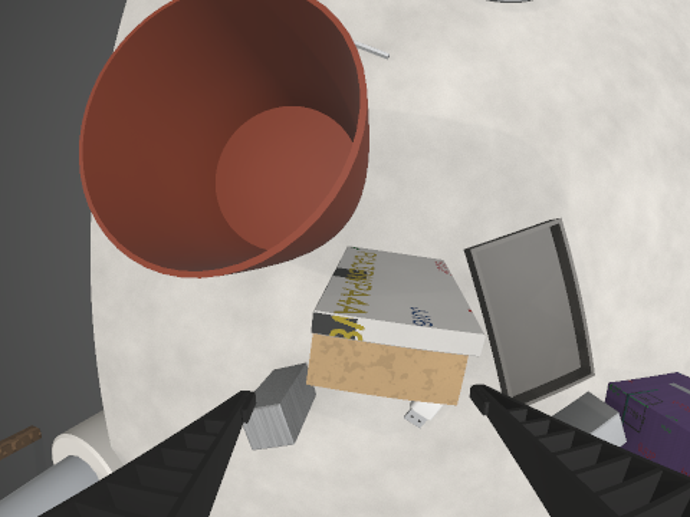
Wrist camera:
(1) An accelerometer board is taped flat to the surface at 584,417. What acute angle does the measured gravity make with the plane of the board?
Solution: 0°.
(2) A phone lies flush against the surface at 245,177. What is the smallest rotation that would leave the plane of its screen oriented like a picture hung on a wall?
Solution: 90°.
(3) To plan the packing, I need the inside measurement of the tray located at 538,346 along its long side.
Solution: 4.2in.
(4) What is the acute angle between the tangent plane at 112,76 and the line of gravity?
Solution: 1°.
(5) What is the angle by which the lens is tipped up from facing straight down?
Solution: 5°.
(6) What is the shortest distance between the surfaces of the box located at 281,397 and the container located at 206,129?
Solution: 2.7in.
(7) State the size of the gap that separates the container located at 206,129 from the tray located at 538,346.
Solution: 2.8in.
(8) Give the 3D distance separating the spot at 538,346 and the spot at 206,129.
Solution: 10.2in.
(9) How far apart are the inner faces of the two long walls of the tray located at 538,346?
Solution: 2.4in.
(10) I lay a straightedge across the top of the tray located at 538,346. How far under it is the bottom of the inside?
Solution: 0.6in.
